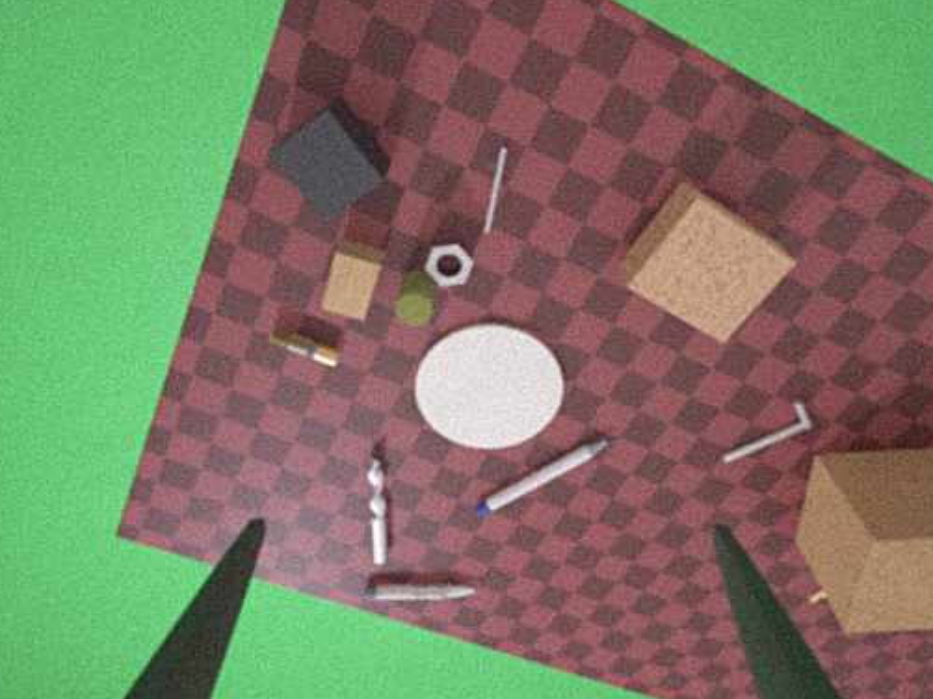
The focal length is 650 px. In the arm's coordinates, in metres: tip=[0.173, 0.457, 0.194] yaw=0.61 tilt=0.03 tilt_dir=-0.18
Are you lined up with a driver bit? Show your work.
Driver bit: at (495, 188)
Where the gripper would land: (483, 183)
Error right in the picture: about 0.007 m
Error up in the picture: about -0.002 m
Picture right, in the arm's axes = (cos(yaw), sin(yaw)) = (cos(0.61), sin(0.61)) = (0.820, 0.573)
Picture up, in the arm's axes = (-sin(yaw), cos(yaw)) = (-0.573, 0.820)
Move = error right * picture right + error up * picture up = 0.007 * (0.820, 0.573) + (-0.002) * (-0.573, 0.820) = (0.007, 0.002) m
Target = tip + move = (0.173, 0.457) + (0.007, 0.002) = (0.180, 0.459) m
Length of the move = sqrt(0.007^2 + 0.002^2) = 0.007 m
Lined up (within 0.02 m)? 0.007 < 0.02, so yes
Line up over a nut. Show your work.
Nut: at (448, 274)
Where the gripper would land: (483, 183)
Error right in the picture: about -0.021 m
Error up in the picture: about -0.056 m
Picture right, in the arm's axes = (cos(yaw), sin(yaw)) = (cos(0.61), sin(0.61)) = (0.820, 0.573)
Picture up, in the arm's axes = (-sin(yaw), cos(yaw)) = (-0.573, 0.820)
Move = error right * picture right + error up * picture up = -0.021 * (0.820, 0.573) + (-0.056) * (-0.573, 0.820) = (0.015, -0.058) m
Target = tip + move = (0.173, 0.457) + (0.015, -0.058) = (0.188, 0.399) m
Length of the move = sqrt(0.015^2 + (-0.058)^2) = 0.060 m
Lined up to begin with (within 0.02 m)? 0.060 >= 0.02, so no
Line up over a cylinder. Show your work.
Cylinder: at (415, 298)
Where the gripper would land: (483, 183)
Error right in the picture: about -0.040 m
Error up in the picture: about -0.060 m
Picture right, in the arm's axes = (cos(yaw), sin(yaw)) = (cos(0.61), sin(0.61)) = (0.820, 0.573)
Picture up, in the arm's axes = (-sin(yaw), cos(yaw)) = (-0.573, 0.820)
Move = error right * picture right + error up * picture up = -0.040 * (0.820, 0.573) + (-0.060) * (-0.573, 0.820) = (0.002, -0.072) m
Target = tip + move = (0.173, 0.457) + (0.002, -0.072) = (0.175, 0.385) m
Length of the move = sqrt(0.002^2 + (-0.072)^2) = 0.072 m
Lined up to begin with (within 0.02 m)? 0.072 >= 0.02, so no
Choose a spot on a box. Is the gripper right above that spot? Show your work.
Box: at (703, 263)
Where the gripper would land: (483, 183)
Error right in the picture: about 0.129 m
Error up in the picture: about -0.037 m
Picture right, in the arm's axes = (cos(yaw), sin(yaw)) = (cos(0.61), sin(0.61)) = (0.820, 0.573)
Picture up, in the arm's axes = (-sin(yaw), cos(yaw)) = (-0.573, 0.820)
Move = error right * picture right + error up * picture up = 0.129 * (0.820, 0.573) + (-0.037) * (-0.573, 0.820) = (0.127, 0.044) m
Target = tip + move = (0.173, 0.457) + (0.127, 0.044) = (0.300, 0.501) m
Length of the move = sqrt(0.127^2 + 0.044^2) = 0.134 m
Lined up (within 0.02 m)? 0.134 >= 0.02, so no
